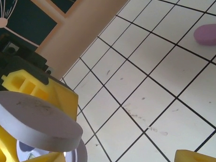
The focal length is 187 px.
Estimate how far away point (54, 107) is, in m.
0.121
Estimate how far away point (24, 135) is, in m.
0.084
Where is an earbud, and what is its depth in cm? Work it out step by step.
Position in the image: (209, 34)
Edges: (209, 24), (209, 45)
Size in pixels = 45 - 24 = 21 px
True size: about 4.5 cm
Depth = focal length * true size / size in pixels = 187 * 4.5 / 21 = 40.1 cm
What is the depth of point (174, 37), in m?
0.459
